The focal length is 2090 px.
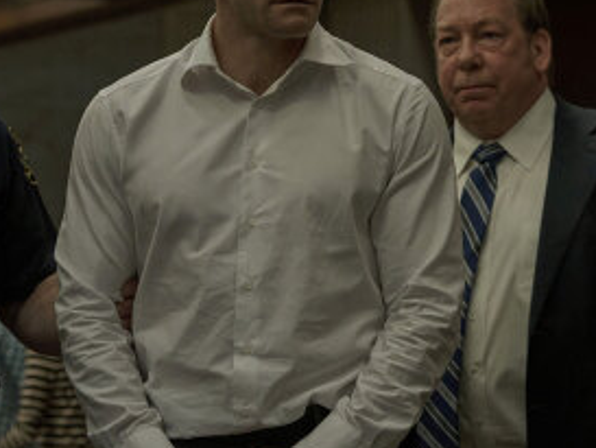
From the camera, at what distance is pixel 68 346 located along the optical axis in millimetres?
2592

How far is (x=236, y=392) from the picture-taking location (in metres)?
2.49

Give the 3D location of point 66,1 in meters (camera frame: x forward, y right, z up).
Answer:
(11.27, -1.25, 1.21)

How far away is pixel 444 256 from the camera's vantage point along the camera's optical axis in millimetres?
2560

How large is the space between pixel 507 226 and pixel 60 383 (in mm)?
2588

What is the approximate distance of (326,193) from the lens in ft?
8.36

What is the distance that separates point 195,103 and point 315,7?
0.64 feet

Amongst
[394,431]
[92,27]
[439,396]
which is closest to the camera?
[394,431]

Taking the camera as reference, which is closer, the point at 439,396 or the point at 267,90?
the point at 267,90

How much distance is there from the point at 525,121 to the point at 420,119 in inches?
31.8

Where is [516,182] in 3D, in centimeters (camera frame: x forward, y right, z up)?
(336, 34, 7)

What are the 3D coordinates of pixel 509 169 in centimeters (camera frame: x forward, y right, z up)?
(338, 34, 9)

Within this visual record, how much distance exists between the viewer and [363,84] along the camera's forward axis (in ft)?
8.66

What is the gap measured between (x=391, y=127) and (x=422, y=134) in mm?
39

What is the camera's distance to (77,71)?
471 inches

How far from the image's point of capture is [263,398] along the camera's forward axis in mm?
2477

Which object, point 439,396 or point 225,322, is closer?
point 225,322

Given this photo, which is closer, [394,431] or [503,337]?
[394,431]

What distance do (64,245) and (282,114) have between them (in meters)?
0.33

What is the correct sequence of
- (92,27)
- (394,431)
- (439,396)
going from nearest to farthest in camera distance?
(394,431), (439,396), (92,27)

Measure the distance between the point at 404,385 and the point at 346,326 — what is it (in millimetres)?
111

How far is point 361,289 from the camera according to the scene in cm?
254

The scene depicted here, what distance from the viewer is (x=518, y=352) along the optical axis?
3211 mm
